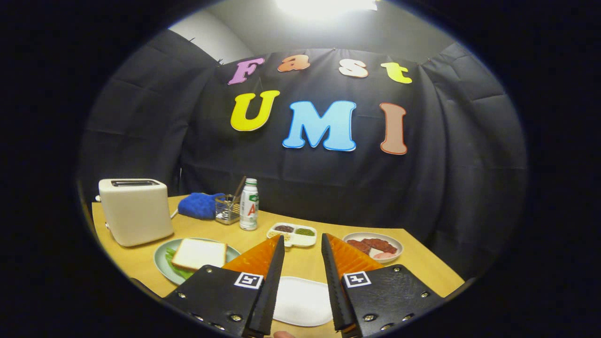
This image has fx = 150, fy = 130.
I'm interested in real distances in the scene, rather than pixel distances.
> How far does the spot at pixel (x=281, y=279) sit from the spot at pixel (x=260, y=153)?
about 65.2 centimeters
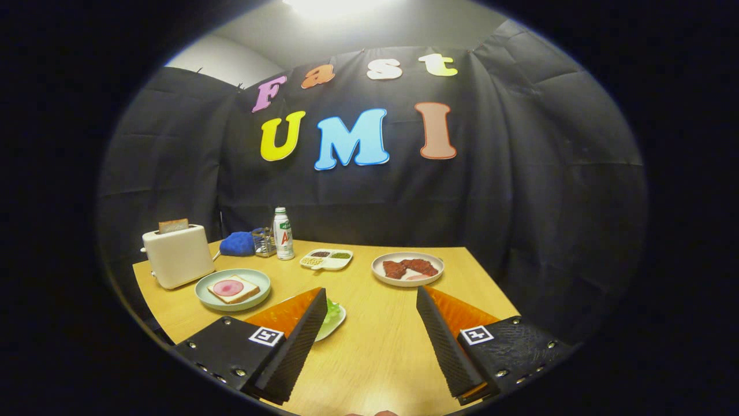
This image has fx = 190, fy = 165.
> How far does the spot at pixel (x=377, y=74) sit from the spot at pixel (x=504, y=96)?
about 57.4 centimeters
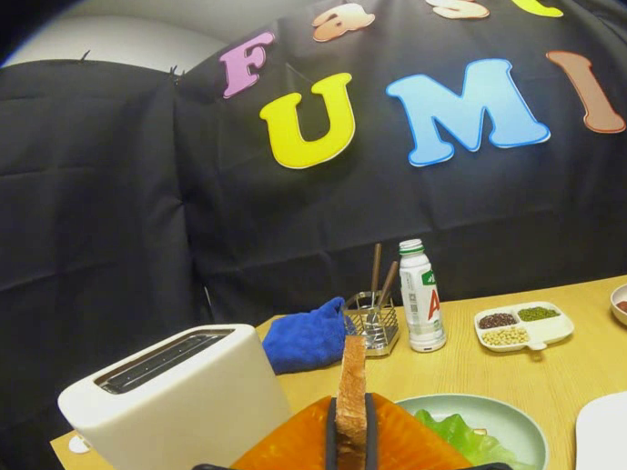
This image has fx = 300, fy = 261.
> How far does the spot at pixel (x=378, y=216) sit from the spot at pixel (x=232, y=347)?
about 55.2 centimeters
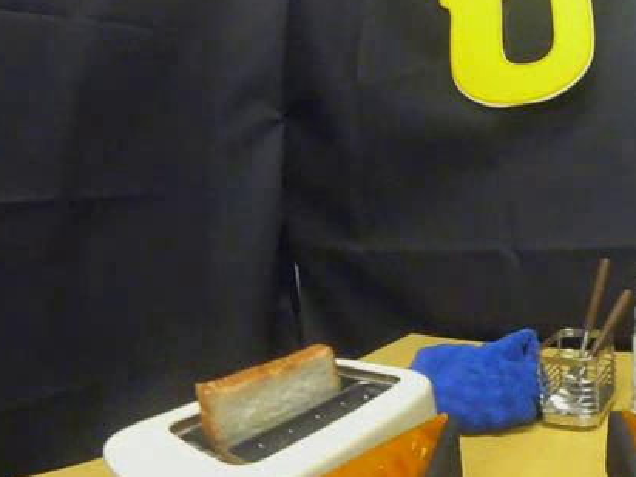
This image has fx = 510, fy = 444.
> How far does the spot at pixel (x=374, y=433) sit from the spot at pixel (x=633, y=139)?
about 61.4 centimeters
